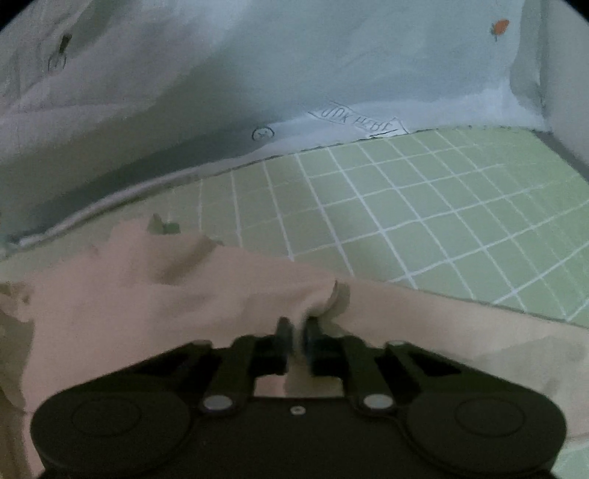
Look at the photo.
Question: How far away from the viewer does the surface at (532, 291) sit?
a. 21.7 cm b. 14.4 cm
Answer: b.

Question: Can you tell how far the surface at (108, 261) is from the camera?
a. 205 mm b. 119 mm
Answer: a.

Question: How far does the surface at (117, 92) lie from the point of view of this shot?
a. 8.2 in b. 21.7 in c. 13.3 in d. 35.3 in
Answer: a.

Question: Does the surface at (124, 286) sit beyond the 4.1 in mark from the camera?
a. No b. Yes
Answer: b.

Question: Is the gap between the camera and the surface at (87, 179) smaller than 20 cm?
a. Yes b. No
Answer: b.

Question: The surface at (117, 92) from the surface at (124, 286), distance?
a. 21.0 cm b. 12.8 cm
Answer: a.

